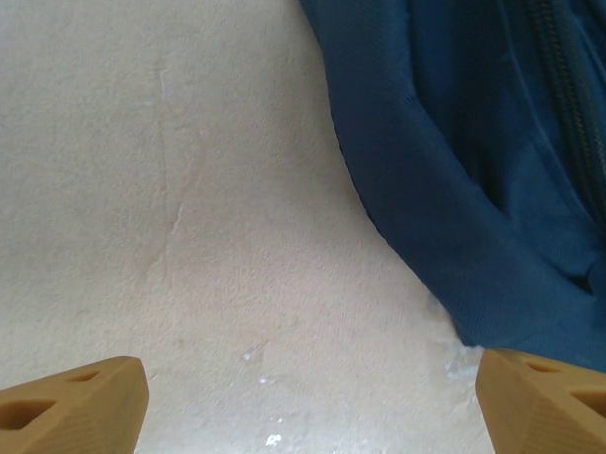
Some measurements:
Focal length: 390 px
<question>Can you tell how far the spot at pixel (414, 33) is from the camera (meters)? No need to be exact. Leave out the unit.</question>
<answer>0.11</answer>
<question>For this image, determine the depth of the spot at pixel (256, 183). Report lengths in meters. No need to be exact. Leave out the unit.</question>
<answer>0.15</answer>
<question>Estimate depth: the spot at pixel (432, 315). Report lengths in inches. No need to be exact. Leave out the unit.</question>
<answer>7</answer>
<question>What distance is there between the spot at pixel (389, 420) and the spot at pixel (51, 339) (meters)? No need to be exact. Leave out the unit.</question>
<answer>0.14</answer>
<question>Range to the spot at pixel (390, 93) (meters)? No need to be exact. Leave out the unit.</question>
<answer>0.10</answer>
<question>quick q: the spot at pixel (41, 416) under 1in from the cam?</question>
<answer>No</answer>
